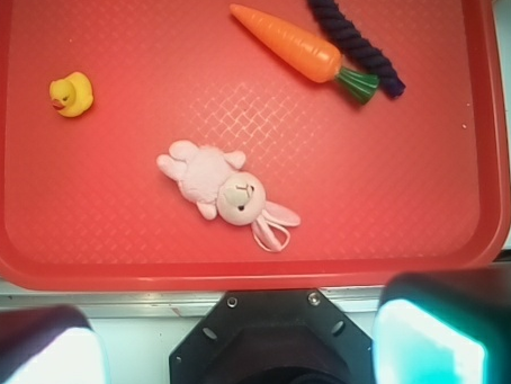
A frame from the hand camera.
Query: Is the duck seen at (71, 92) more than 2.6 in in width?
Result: No.
